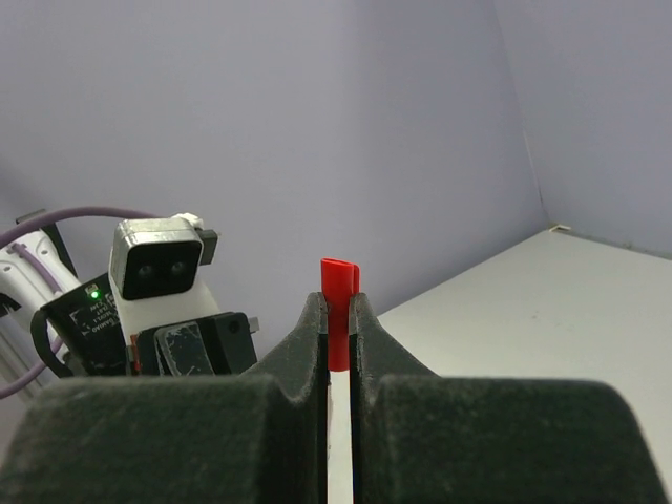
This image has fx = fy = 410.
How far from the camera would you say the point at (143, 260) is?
21.7 centimetres
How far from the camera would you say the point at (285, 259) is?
76.8 centimetres
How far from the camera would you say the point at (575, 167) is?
75.0 centimetres
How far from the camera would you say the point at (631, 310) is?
54.3 centimetres
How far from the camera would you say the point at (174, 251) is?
22.5 centimetres
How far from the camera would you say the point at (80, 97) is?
61.9 centimetres
